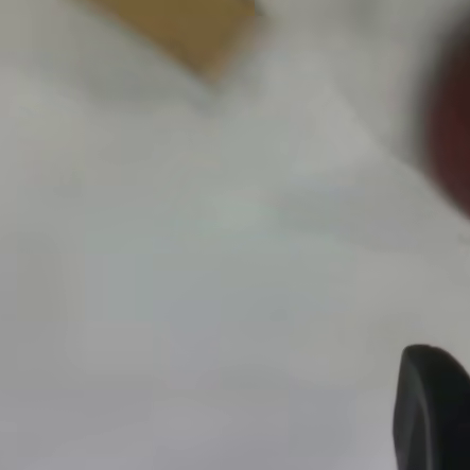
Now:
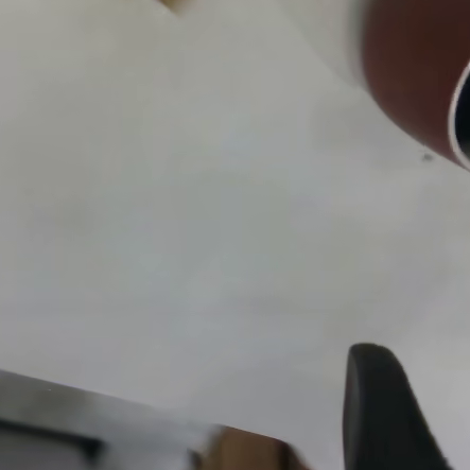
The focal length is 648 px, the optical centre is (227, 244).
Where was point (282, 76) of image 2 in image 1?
[325, 147]
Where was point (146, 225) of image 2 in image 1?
[154, 322]
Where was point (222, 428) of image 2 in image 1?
out of view
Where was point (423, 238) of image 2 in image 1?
out of view
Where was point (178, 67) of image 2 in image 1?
[202, 136]
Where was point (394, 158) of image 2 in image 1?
[449, 242]
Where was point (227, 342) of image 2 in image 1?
[244, 455]
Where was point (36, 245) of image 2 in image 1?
[16, 349]
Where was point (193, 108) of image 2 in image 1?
[217, 185]
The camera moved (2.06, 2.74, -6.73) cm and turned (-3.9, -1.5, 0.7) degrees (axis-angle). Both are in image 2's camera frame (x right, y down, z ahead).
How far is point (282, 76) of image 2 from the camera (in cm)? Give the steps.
In image 1: (325, 147)
Lens distortion: small
With the camera's turn undone = (325, 147) rotated by (3.9, 1.5, -0.7) degrees = (342, 100)
Shift in x = 342 - 282 = 60 px
Pixels from centre = 342 - 227 = 115 px
Depth = (focal length * move right - pixels from centre * move ahead) / shift = (648 * 2.06 - 115 * (-6.73)) / 60 = (1334.88 - (-773.95)) / 60 = 2108.83 / 60 = 35.1 cm
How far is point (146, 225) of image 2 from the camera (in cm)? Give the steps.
In image 1: (154, 322)
Lens distortion: small
With the camera's turn undone = (154, 322) rotated by (3.9, 1.5, -0.7) degrees = (172, 278)
Shift in y = 278 - 225 = 53 px
Pixels from centre = 278 - 244 = 34 px
Depth = (focal length * move down - pixels from centre * move ahead) / shift = (648 * 2.74 - 34 * (-6.73)) / 53 = (1775.52 - (-228.82)) / 53 = 2004.34 / 53 = 37.8 cm
